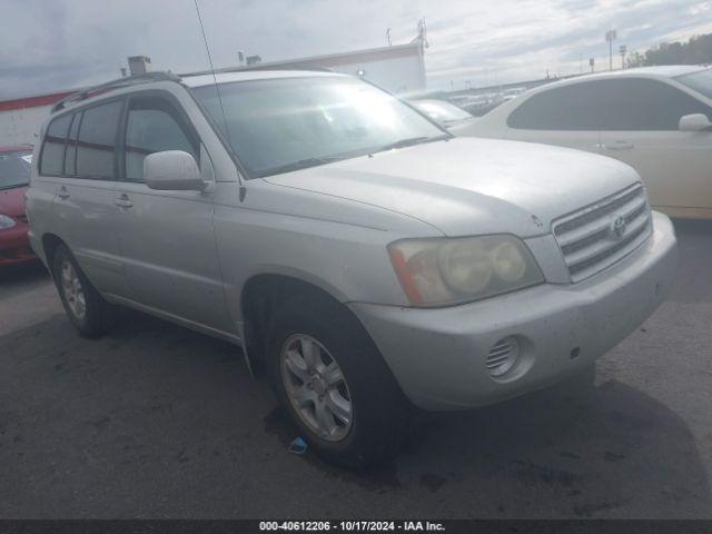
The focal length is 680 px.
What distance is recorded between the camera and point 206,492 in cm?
298

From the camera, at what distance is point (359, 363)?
8.80ft

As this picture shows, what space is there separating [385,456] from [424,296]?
79 centimetres

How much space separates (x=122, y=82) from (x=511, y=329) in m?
3.16

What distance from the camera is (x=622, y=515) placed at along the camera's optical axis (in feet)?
8.18

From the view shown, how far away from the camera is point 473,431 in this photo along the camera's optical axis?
3.23m

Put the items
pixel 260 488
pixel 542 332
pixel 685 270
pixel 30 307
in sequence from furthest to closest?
pixel 30 307, pixel 685 270, pixel 260 488, pixel 542 332

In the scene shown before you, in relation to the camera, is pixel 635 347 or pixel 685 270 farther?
pixel 685 270

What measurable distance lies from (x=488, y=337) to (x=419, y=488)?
81cm

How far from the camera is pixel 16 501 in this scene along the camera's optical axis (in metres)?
3.10

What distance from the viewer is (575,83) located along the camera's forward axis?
6582mm

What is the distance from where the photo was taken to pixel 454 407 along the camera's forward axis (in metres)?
2.62

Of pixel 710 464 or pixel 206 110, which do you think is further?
pixel 206 110

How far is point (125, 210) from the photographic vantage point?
4.06 meters

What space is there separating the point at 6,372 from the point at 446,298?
3.78m

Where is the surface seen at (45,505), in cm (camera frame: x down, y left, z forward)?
(107, 140, 304)

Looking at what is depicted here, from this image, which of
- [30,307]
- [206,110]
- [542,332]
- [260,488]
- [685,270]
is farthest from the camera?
[30,307]

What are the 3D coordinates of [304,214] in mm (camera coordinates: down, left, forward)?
(-225, 220, 2875)

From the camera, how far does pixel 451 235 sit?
253 centimetres

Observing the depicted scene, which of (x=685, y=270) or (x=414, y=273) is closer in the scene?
(x=414, y=273)

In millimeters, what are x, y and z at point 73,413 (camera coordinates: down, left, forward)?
(862, 1662, 3979)

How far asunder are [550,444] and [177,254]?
2119 millimetres

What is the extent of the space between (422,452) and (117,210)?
237cm
